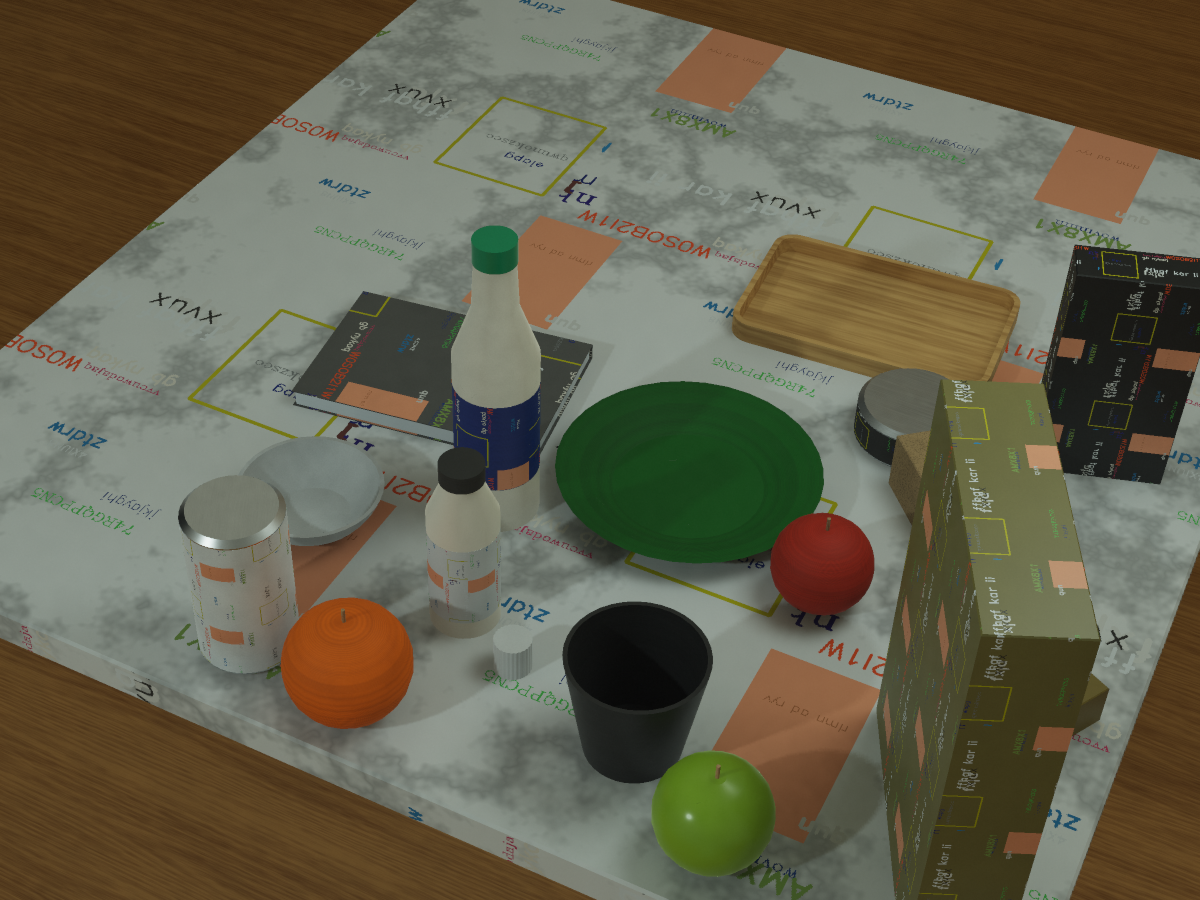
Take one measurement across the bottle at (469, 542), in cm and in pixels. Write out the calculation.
True span ~ 4.7 cm
Endpoints: (426, 544), (500, 541)
Apparent span = sqrt((500 - 426)**2 + (544 - 541)**2) = 74 px
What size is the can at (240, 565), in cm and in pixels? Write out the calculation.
True span ~ 13.3 cm
Endpoints: (225, 476), (258, 672)
Apparent span = sqrt((258 - 225)**2 + (672 - 476)**2) = 199 px
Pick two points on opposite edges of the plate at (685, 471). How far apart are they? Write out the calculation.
True span ~ 19.3 cm
Endpoints: (555, 461), (823, 482)
Apparent span = sqrt((823 - 555)**2 + (482 - 461)**2) = 269 px
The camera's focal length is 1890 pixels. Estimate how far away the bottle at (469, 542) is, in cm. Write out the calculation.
Depth = focal length * true span / apparent span = 1890 * 4.7 / 74 = 120.0 cm
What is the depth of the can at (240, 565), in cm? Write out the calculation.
Depth = focal length * true span / apparent span = 1890 * 13.3 / 199 = 126.3 cm
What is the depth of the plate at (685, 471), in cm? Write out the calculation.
Depth = focal length * true span / apparent span = 1890 * 19.3 / 269 = 135.6 cm
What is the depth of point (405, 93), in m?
1.761
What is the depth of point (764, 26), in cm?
333.6
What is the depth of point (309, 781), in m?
2.074
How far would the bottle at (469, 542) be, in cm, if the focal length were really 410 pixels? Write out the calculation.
Depth = focal length * true span / apparent span = 410 * 4.7 / 74 = 26.0 cm
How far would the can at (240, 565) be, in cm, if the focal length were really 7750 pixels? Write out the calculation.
Depth = focal length * true span / apparent span = 7750 * 13.3 / 199 = 518.0 cm
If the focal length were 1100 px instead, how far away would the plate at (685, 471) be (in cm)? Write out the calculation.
Depth = focal length * true span / apparent span = 1100 * 19.3 / 269 = 78.9 cm
